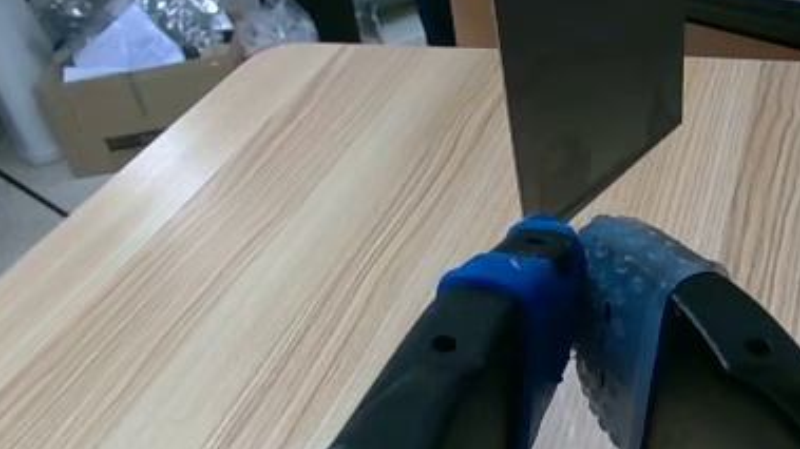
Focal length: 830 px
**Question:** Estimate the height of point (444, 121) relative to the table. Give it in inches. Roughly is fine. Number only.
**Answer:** 0

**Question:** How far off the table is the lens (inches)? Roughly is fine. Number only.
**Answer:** 11

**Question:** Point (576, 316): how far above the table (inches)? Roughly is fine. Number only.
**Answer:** 8

